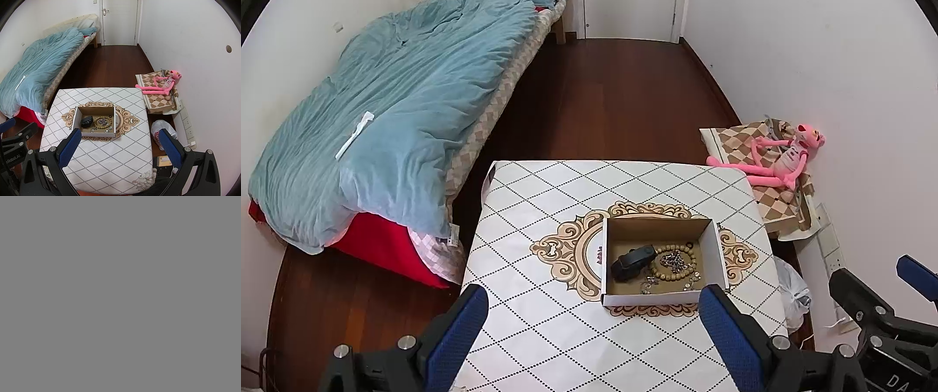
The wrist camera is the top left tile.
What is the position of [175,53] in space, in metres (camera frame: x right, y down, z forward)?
(0.548, -0.486, 0.711)

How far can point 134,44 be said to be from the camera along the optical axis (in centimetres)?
214.8

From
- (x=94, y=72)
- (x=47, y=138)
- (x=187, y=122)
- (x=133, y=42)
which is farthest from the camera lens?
(x=133, y=42)

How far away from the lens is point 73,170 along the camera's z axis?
0.292 meters

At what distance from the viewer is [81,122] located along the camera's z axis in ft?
1.283

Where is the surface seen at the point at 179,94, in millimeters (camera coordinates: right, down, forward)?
(557, -74, 739)

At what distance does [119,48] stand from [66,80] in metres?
1.509

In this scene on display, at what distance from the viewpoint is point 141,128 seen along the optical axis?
0.429m

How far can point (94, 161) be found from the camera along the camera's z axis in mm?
332

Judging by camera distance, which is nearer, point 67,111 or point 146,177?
point 146,177

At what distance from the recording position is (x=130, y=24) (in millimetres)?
1661

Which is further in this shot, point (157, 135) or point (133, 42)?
point (133, 42)

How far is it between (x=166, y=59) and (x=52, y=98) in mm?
1281

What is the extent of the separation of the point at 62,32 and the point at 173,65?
84.91 inches

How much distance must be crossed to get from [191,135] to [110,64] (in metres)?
1.592

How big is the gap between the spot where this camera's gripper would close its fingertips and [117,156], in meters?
0.294

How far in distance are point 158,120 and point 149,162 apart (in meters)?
0.575

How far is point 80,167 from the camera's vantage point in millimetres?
308

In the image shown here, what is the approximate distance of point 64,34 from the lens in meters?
1.232

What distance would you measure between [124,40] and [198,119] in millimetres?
2383

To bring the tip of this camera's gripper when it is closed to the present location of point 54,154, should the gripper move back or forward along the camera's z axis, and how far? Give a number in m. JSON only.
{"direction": "back", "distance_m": 0.070}

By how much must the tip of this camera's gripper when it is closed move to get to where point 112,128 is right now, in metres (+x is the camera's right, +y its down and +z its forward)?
(-0.033, 0.085, 0.294)

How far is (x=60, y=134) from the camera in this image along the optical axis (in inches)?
15.31

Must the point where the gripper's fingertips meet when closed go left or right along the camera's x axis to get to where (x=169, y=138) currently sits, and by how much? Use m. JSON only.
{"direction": "right", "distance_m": 0.052}

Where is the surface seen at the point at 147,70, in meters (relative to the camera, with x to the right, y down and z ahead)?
(0.472, -0.543, 1.481)

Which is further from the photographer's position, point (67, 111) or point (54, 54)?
point (54, 54)

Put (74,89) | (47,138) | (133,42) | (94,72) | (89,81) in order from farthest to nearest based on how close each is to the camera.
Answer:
(133,42) → (94,72) → (89,81) → (74,89) → (47,138)
